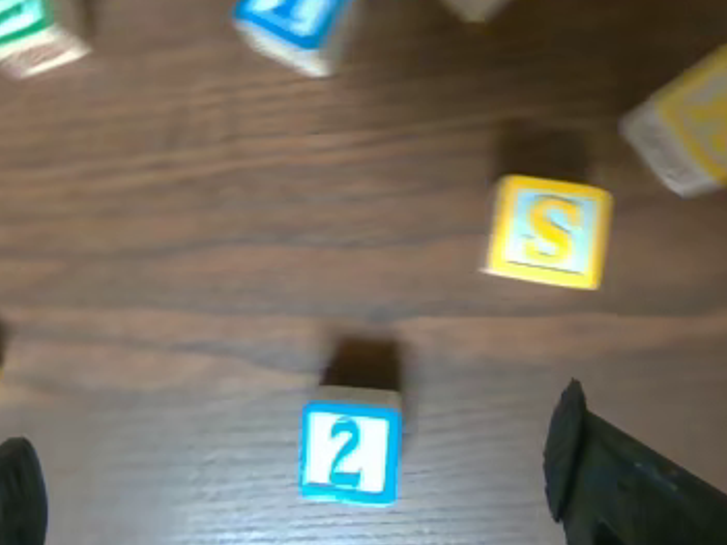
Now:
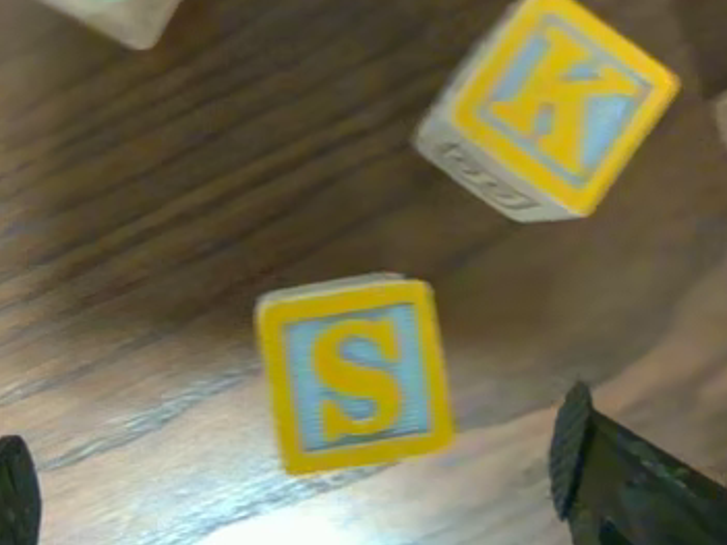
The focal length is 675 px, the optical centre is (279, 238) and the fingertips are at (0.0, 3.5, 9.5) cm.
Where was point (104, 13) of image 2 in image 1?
out of view
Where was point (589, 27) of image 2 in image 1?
out of view
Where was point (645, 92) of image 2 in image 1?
out of view
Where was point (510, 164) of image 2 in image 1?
[681, 142]
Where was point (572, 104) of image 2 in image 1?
out of view
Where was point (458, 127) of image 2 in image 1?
[656, 115]
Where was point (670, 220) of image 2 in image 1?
out of view
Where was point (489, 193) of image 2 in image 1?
[659, 163]
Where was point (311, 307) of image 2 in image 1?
[532, 186]
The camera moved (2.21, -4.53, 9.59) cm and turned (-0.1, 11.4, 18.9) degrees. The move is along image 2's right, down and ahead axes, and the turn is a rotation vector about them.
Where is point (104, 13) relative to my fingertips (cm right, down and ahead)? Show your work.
In image 1: out of view, so can't triangulate
Depth by eye ~ 12.6 cm
Right of the camera = (x - centre x) * depth / focal length = (104 - 279) * 12.6 / 675 = -3.3 cm
Down from the camera = (y - centre y) * depth / focal length = (13 - 238) * 12.6 / 675 = -4.2 cm
From the fingertips = (right, down, depth) - fingertips = (-3.3, -4.2, 12.6) - (0.0, 3.5, 9.5) = (-3.3, -7.7, 3.1) cm
If I closed now, would that point be between the fingertips? no
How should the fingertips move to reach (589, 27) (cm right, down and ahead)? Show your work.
In image 1: out of view, so can't triangulate
Depth by eye ~ 11.5 cm
Right of the camera = (x - centre x) * depth / focal length = (589 - 279) * 11.5 / 675 = 5.3 cm
Down from the camera = (y - centre y) * depth / focal length = (27 - 238) * 11.5 / 675 = -3.6 cm
From the fingertips = (right, down, depth) - fingertips = (5.3, -3.6, 11.5) - (0.0, 3.5, 9.5) = (5.3, -7.1, 2.0) cm
If I closed now, would that point be between the fingertips? no
